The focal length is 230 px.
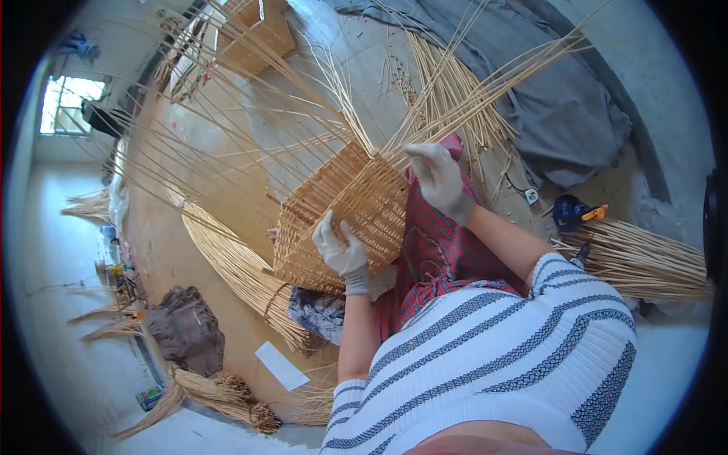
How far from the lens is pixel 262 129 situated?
3.925 ft

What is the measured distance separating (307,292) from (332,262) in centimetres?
24.3

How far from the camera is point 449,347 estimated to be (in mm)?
230

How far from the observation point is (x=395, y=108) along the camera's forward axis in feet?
2.950

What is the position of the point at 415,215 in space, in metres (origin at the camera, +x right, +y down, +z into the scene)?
(0.121, -0.028, 0.553)

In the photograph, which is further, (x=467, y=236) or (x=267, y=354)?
(x=267, y=354)

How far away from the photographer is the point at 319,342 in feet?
3.202

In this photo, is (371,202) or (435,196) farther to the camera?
(371,202)

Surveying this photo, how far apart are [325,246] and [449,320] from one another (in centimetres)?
28.6

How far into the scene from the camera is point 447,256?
496 mm

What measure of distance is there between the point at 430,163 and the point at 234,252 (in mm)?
1096

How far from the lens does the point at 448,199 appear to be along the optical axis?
1.265 ft

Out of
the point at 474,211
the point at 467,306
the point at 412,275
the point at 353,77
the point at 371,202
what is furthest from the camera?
the point at 353,77

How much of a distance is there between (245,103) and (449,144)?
1344 mm

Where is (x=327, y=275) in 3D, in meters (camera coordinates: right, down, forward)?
(-0.110, 0.141, 0.664)

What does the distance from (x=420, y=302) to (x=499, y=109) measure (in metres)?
0.803

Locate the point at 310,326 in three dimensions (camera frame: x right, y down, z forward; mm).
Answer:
(-153, 276, 600)

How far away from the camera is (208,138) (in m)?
1.273

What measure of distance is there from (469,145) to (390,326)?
2.357 feet

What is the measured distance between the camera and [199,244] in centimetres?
115.1

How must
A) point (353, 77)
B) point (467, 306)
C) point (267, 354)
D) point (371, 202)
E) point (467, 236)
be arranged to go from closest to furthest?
point (467, 306) → point (467, 236) → point (371, 202) → point (353, 77) → point (267, 354)

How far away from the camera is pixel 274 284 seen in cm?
98.5
